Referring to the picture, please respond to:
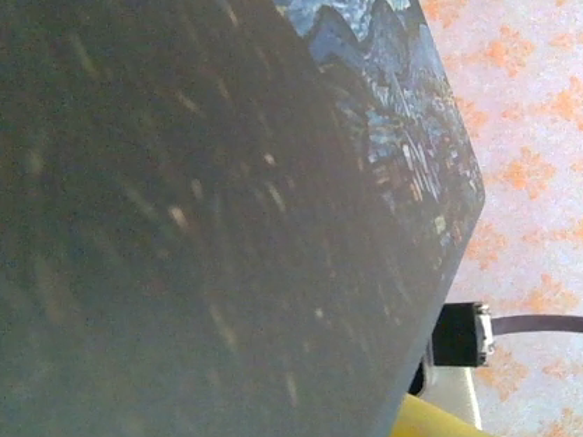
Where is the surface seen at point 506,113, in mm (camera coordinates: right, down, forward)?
(245, -120, 625)

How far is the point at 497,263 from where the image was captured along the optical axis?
624 millimetres

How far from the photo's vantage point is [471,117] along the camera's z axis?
2.082ft

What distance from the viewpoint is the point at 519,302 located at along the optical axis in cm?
61.7

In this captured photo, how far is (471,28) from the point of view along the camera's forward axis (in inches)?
25.05

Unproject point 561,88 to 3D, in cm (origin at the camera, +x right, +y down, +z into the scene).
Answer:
(30.1, -14.6, 61.1)

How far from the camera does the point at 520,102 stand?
0.62 metres

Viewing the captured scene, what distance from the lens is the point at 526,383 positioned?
0.61 meters

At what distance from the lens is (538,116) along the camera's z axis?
616 millimetres

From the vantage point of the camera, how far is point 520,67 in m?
0.62

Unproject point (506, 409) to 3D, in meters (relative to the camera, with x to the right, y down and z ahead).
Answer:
(0.237, 0.210, 0.618)

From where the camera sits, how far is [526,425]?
61.2cm
